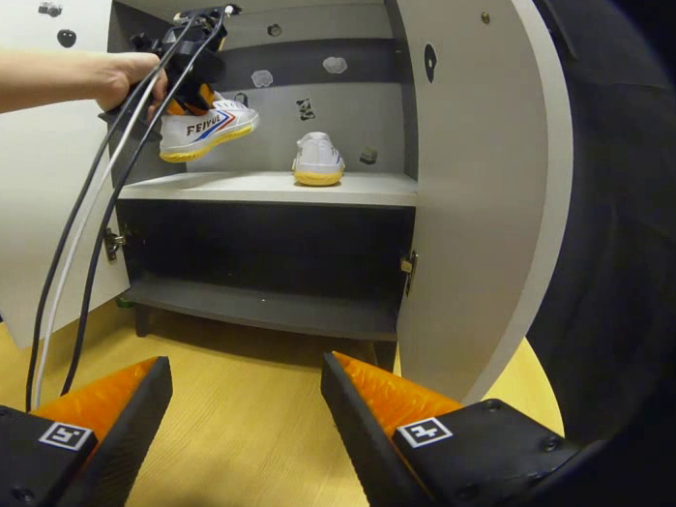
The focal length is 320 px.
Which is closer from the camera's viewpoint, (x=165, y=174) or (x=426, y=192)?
(x=426, y=192)

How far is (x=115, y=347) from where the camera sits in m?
0.460

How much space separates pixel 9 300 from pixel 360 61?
0.756m

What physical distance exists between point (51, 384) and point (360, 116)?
0.841 m

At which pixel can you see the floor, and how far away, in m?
[243, 408], 0.393 m

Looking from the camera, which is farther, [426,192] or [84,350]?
[84,350]

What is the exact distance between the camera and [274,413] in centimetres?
39.3

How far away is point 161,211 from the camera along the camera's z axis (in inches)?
21.74

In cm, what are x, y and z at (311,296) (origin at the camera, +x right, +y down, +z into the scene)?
(-4.0, 8.0, 50.1)

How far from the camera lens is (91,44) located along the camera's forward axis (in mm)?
252

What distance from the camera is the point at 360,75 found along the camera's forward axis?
0.523m

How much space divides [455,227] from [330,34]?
0.546m

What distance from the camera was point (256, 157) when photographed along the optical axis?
0.613 m

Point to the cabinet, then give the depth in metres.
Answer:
(47,157), 0.248 metres

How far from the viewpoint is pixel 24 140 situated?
20.3 centimetres

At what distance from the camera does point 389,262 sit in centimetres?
63.6

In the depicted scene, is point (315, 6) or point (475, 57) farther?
point (315, 6)

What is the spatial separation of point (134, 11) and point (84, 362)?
813mm

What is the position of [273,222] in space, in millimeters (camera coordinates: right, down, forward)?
(-141, -78, 662)
